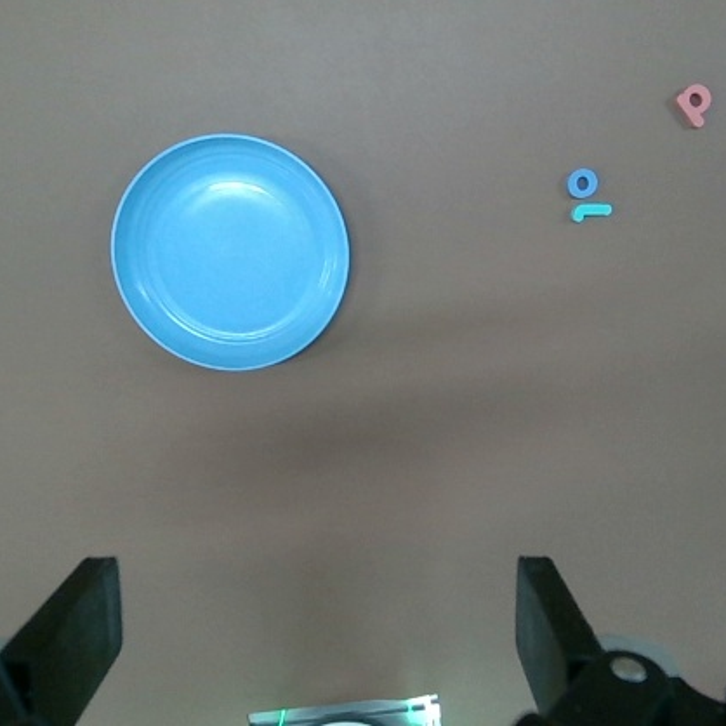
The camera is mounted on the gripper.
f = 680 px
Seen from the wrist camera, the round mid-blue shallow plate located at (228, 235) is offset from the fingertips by 10 cm to the left.
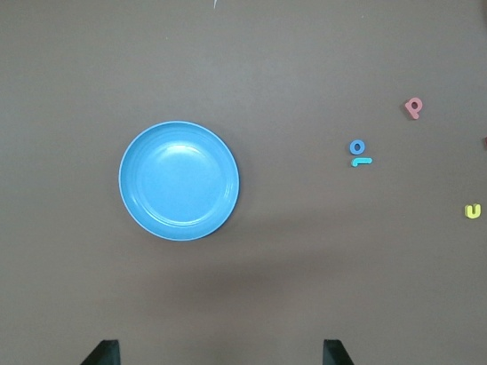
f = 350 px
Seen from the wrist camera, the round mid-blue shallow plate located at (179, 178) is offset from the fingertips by 10 cm to the left.
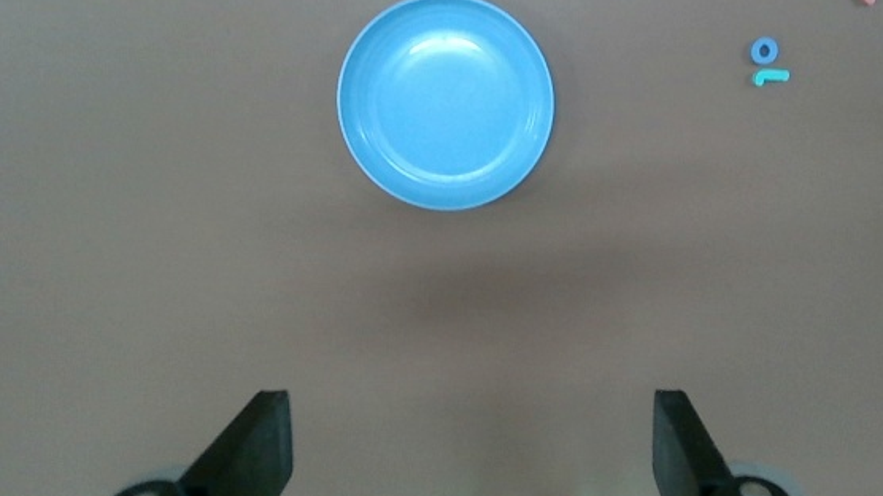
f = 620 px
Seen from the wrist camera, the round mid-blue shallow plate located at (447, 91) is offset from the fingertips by 5 cm to the left.
